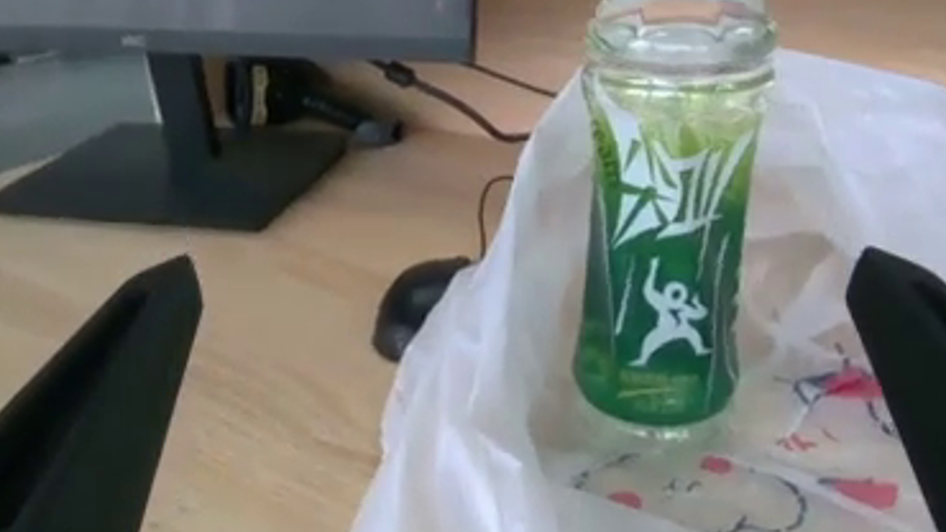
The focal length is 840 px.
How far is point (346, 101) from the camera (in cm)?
77.9
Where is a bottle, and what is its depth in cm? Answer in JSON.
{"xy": [681, 31], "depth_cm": 26.4}
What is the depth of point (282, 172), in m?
0.672
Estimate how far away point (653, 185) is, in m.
0.292
